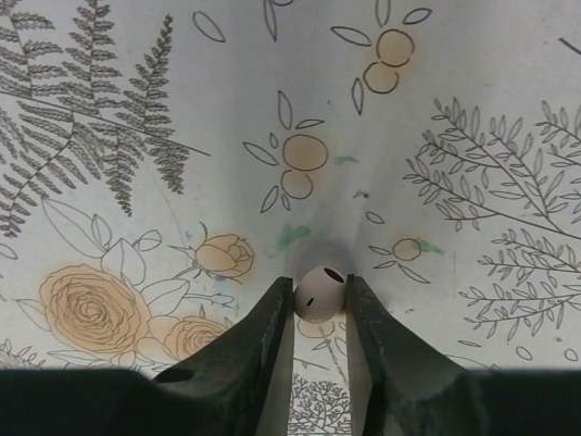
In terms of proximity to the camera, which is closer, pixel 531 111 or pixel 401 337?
pixel 401 337

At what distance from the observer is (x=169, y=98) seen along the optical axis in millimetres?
134

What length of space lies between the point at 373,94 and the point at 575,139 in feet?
0.183

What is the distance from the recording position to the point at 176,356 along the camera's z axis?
0.577 ft

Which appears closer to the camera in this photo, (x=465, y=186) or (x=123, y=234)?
(x=465, y=186)

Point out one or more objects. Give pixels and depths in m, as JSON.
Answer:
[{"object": "floral bench", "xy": [509, 96], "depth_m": 0.119}]

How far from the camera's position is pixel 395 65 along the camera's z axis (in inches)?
4.75

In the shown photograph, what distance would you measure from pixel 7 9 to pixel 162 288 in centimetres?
9.1

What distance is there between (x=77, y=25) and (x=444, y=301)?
0.133m

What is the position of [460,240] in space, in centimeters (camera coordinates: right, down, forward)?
(5.2, 0.7, 13.9)

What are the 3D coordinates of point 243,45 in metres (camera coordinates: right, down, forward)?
(-0.012, -0.045, 0.125)

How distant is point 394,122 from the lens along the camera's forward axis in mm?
127

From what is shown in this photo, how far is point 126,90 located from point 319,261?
7.5 cm

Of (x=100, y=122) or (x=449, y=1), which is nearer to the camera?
(x=449, y=1)

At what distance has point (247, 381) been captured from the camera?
72mm

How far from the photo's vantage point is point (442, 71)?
11.9 centimetres

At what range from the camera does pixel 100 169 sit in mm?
147

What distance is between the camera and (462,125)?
4.89 inches
